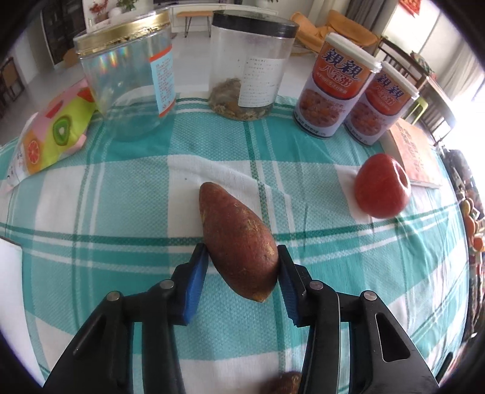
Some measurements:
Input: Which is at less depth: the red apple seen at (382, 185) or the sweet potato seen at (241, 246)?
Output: The sweet potato is nearer the lens.
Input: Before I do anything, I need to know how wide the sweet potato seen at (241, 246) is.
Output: roughly 1.5 in
